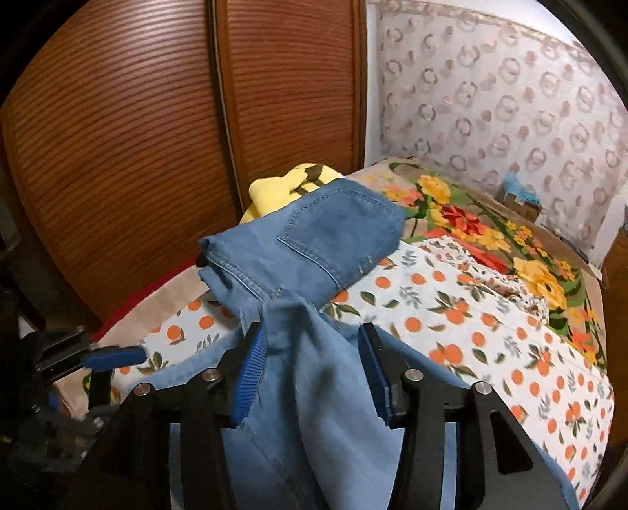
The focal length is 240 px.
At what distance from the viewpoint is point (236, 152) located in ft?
2.314

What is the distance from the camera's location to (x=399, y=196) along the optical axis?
2.914ft

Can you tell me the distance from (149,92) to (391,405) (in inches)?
31.87

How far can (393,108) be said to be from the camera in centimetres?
165.5

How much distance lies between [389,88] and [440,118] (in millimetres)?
495

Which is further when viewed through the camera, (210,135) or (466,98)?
(466,98)

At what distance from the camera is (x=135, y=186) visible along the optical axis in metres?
0.555

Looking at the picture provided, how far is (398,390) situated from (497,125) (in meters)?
1.931

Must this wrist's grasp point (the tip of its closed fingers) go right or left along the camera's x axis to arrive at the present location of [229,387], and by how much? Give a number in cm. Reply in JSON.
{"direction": "left", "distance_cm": 2.9}

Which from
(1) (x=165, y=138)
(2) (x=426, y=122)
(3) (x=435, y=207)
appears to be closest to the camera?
(1) (x=165, y=138)

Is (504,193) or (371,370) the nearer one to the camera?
(371,370)

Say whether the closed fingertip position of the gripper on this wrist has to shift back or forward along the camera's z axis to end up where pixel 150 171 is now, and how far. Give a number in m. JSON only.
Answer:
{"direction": "forward", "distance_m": 0.444}

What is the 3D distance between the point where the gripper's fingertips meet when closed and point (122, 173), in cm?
73.4

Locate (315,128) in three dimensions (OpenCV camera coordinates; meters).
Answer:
(0.006, -0.569, 0.894)

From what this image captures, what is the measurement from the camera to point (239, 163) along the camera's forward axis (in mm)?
735

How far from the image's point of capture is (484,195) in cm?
103.7

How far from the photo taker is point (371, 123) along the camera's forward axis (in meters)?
1.895

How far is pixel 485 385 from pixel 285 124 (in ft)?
3.027

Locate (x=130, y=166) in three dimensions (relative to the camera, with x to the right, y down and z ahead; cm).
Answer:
(-53.0, -29.1, 51.5)

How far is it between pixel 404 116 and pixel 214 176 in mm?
1664

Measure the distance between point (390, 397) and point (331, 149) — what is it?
1116 mm

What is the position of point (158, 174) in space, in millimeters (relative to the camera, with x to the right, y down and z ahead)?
(-474, -280, 599)

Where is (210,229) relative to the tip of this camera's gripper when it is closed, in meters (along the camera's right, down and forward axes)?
(-0.383, -0.173, 0.715)

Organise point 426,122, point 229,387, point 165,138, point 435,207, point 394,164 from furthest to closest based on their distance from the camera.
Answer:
1. point 426,122
2. point 394,164
3. point 435,207
4. point 165,138
5. point 229,387

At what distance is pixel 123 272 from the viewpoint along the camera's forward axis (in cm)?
63.4

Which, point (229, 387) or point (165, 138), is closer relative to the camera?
point (229, 387)

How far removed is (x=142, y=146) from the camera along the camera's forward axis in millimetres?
513
